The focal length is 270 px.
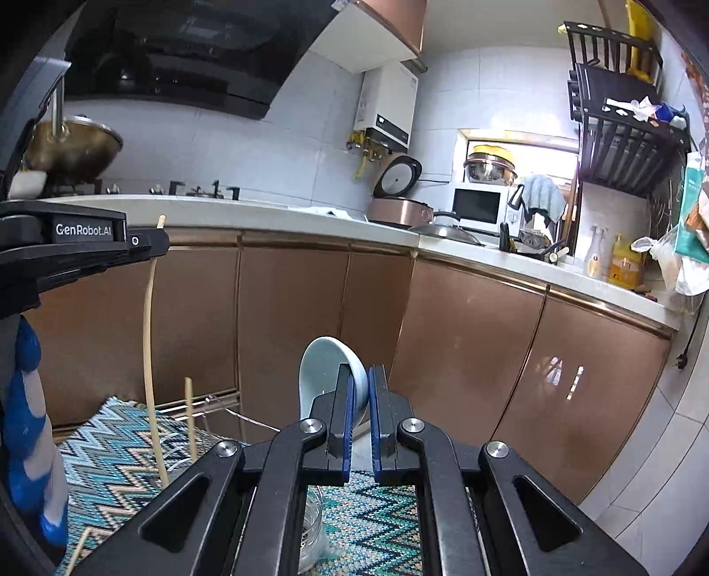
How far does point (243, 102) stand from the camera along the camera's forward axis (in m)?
0.732

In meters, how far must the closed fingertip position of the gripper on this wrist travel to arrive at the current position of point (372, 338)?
0.737

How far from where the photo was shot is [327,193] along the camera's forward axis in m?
1.243

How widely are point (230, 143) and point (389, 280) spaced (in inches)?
31.11

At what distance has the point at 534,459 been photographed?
2.118ft

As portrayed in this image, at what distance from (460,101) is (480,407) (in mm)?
1590

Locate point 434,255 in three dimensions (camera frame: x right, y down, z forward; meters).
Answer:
(0.238, -0.150, 0.855)

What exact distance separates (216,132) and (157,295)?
0.763 metres

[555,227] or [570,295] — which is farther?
[555,227]

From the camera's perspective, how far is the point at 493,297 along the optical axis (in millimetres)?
736

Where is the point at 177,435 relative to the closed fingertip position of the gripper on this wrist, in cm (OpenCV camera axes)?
(-27.7, 16.4, 17.7)

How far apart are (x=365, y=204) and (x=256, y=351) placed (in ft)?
3.708

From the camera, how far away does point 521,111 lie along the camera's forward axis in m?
1.007

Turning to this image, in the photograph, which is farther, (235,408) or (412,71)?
(412,71)

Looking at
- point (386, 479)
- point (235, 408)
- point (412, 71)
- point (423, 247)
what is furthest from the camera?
point (412, 71)

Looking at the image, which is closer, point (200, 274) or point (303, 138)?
point (200, 274)

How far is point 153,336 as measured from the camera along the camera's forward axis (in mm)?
367

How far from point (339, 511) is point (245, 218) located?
0.474 meters

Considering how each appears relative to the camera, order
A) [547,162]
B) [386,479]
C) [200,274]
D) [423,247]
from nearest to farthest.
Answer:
[386,479] < [200,274] < [423,247] < [547,162]

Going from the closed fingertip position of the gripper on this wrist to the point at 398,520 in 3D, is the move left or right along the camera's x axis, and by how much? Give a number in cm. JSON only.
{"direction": "right", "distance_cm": 4.5}

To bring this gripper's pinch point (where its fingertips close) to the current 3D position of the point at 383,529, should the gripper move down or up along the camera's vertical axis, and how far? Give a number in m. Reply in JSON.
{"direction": "down", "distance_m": 0.233}

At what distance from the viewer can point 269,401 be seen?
60.9cm

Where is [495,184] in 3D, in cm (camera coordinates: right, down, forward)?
(67.6, -58.8, 116.2)

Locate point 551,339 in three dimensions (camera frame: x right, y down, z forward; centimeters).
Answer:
(53.3, 10.5, 62.7)

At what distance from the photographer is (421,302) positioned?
900 millimetres

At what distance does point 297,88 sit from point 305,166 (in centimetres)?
39.2

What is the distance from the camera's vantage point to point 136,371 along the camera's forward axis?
349 mm
